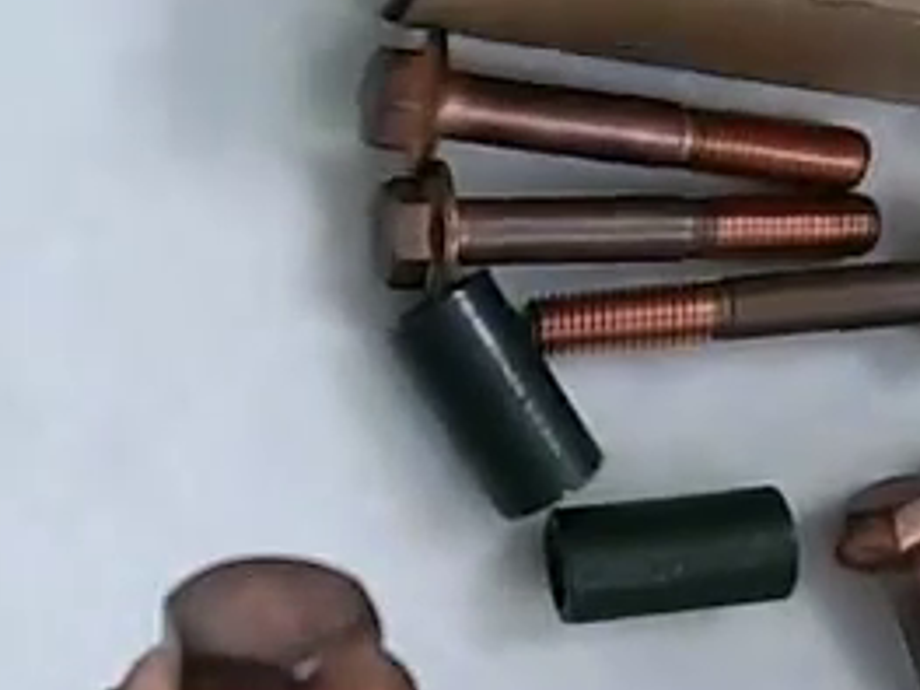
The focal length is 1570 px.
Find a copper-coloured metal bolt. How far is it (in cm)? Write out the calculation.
Position in the image: (418, 103)
Endpoints: (365, 93), (843, 126)
Size in the image = √((843 − 365)² + (126 − 93)²) = 479 px
Real size ≈ 7.2 cm
Distance from the camera = focal length × real size / size in the image = 1570 × 7.2 / 479 = 23.6 cm
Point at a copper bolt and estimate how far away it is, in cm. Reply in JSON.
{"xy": [907, 534], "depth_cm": 23.2}
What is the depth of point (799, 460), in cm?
24.6
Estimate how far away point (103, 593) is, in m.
0.24
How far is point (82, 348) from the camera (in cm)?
23.9
